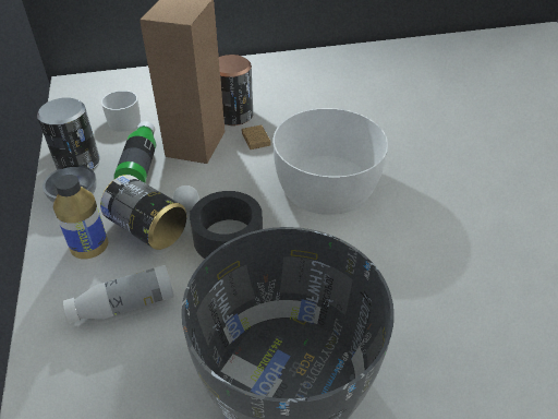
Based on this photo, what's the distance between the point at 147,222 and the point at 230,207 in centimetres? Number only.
13.2
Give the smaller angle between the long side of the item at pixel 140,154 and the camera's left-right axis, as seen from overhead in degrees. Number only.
89
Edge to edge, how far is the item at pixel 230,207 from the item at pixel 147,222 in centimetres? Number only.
0.9
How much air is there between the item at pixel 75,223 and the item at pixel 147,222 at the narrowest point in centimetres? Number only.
1.0
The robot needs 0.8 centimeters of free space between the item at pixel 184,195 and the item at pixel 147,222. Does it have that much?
Yes
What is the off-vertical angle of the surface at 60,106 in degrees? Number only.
90
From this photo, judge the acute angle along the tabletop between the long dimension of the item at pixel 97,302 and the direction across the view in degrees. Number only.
22
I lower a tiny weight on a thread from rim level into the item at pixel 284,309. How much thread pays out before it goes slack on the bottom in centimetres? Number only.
14.4
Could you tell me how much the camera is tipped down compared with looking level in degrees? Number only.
44
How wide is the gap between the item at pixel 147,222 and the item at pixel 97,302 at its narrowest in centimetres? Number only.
4.3
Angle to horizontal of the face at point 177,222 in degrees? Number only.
90
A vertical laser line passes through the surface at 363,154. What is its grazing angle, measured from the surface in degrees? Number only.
15
